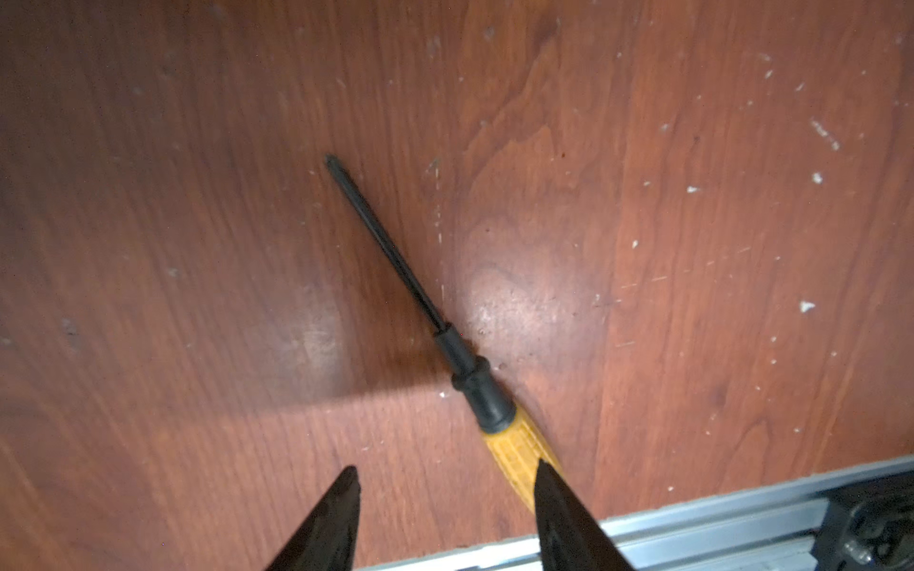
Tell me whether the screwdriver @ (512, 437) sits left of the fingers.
No

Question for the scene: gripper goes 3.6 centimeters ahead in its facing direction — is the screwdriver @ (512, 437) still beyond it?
No

